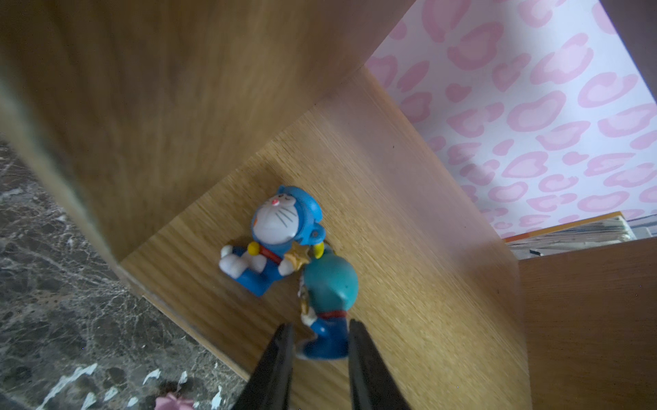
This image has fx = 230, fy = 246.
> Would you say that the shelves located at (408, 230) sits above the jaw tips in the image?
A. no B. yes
B
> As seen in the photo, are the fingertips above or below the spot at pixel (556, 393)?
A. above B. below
A
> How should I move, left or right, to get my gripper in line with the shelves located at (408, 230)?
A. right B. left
A
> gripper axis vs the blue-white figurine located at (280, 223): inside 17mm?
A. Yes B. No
B
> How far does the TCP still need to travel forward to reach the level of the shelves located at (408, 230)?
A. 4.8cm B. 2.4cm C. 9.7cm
C
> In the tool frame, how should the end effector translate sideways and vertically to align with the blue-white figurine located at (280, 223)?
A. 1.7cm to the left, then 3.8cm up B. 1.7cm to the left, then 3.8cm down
A
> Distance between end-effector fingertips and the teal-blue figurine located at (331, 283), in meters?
0.019m
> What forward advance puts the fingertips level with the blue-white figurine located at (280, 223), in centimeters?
2.0cm
